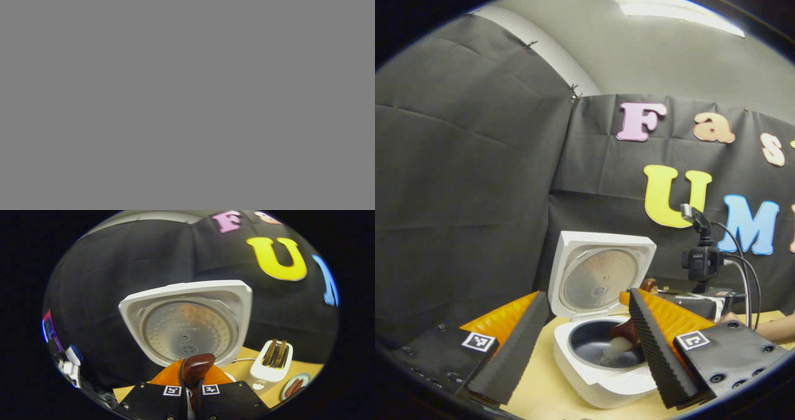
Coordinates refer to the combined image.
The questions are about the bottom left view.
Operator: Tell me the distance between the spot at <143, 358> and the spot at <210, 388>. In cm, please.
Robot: Around 95.5 centimeters.
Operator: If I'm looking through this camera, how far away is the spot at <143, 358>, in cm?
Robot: Roughly 80.1 centimeters from the viewpoint.
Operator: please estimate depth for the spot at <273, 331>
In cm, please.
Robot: That's 36.6 centimeters.
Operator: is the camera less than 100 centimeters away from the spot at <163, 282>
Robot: yes
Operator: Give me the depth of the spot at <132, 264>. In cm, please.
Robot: It's 59.7 centimeters away.
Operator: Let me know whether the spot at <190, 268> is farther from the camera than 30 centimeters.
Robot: yes
